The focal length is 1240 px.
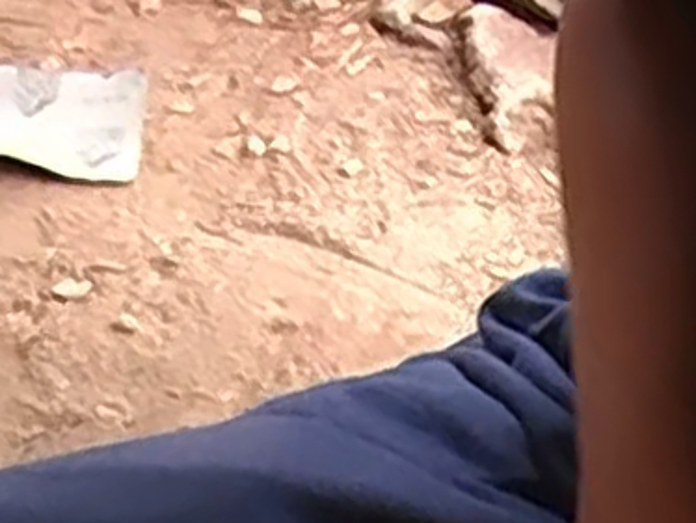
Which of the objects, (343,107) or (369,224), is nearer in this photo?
(369,224)

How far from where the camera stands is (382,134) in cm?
88.0

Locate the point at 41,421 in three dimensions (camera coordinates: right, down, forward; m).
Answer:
(-0.170, 0.088, 0.710)

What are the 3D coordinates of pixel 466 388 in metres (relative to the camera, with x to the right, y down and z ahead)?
(0.038, 0.040, 0.397)

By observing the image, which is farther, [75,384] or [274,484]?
[75,384]

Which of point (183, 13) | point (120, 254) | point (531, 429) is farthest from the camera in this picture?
point (183, 13)

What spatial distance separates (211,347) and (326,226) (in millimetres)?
121

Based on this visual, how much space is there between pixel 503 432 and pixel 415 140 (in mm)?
523

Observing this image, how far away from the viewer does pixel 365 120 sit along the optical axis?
89.1cm

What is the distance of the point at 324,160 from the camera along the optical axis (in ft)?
2.82

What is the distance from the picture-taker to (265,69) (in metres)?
0.94

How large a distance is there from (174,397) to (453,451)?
1.279ft

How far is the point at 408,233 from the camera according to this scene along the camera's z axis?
2.664 ft

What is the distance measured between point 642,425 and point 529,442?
0.07 m

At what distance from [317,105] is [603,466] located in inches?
25.25

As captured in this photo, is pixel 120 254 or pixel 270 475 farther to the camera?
pixel 120 254

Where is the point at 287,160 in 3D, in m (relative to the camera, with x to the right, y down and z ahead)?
(-0.042, -0.070, 0.860)

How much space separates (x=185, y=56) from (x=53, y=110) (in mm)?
113

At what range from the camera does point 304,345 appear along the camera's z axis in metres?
0.74

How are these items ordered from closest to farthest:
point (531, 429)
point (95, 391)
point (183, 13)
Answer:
point (531, 429), point (95, 391), point (183, 13)

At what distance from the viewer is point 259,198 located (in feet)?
2.73

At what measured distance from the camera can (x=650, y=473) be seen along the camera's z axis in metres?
0.29

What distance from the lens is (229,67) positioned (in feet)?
3.08
